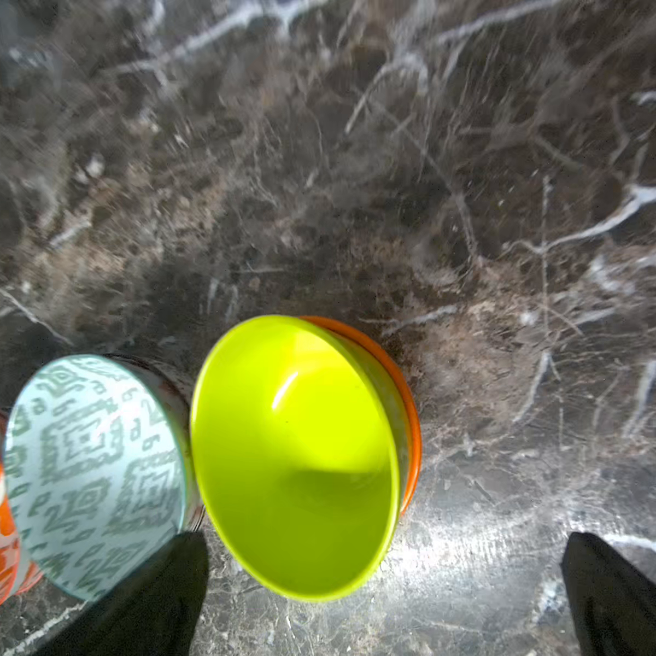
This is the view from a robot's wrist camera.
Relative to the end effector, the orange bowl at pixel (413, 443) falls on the right.
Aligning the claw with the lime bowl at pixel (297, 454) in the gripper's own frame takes 1.9in left and 2.5in down.
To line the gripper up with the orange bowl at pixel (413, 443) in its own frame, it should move 0.6in right and 1.1in down.
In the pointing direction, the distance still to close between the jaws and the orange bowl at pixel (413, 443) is 2.7in.
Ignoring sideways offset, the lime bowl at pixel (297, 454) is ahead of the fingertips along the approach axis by 3.9in.
